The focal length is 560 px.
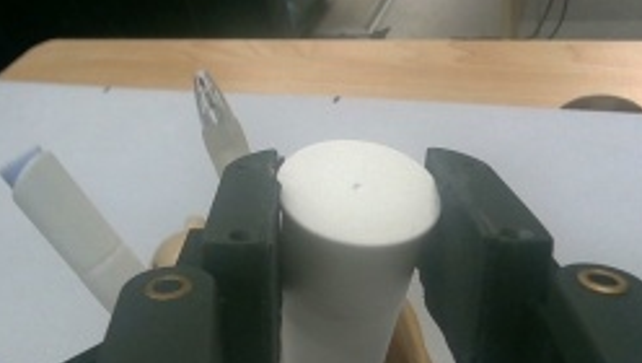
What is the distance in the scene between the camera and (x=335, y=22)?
1927mm

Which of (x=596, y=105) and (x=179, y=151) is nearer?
(x=596, y=105)

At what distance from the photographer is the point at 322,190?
3.85 inches

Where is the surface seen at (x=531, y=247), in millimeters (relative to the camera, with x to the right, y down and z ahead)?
(28, 9, 76)

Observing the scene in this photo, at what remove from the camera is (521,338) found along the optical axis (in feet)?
0.26

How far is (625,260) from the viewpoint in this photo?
231mm

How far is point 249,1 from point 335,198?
1.47 metres

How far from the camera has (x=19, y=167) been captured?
11.7 cm

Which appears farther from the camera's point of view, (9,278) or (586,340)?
(9,278)

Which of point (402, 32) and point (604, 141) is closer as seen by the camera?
point (604, 141)

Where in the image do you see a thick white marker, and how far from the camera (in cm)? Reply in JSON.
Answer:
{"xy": [348, 281], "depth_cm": 9.3}

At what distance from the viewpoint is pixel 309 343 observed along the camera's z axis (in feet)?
0.35

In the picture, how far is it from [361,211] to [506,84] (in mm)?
303

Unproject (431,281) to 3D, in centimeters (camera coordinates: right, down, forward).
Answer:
(1.9, 1.8, 9.9)

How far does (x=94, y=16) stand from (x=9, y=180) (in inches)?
42.87

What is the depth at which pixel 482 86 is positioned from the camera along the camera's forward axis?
0.37 meters

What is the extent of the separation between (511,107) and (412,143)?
0.192 feet

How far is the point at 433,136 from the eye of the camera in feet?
1.03
